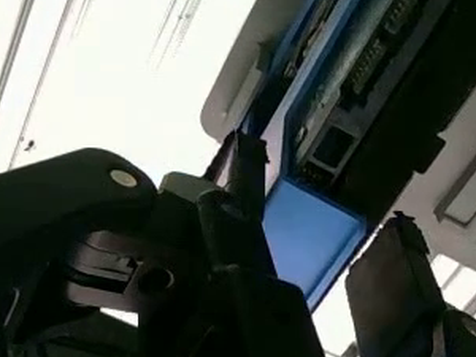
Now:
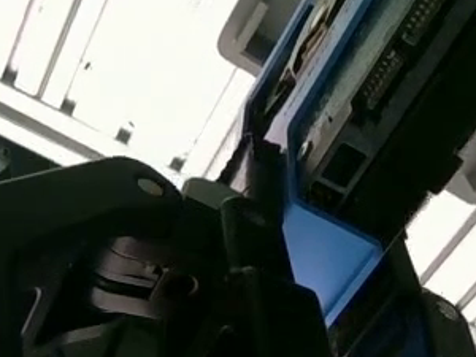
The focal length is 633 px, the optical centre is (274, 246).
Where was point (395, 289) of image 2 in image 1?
moved
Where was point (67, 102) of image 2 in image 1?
hidden
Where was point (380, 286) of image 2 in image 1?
moved
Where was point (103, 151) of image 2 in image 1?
hidden
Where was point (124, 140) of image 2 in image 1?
hidden
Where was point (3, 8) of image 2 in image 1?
out of view
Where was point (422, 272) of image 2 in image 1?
out of view
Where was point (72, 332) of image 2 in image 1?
on the gripper
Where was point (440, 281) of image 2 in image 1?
out of view
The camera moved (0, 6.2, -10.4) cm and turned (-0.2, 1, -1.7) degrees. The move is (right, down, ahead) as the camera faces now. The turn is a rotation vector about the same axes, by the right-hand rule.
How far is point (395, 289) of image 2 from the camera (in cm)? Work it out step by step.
Same point in image 1: it moved, so can't triangulate
Depth by eye ≈ 12.9 cm
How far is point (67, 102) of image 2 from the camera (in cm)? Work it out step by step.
Same point in image 1: hidden, so can't triangulate
Depth by eye ≈ 41.2 cm
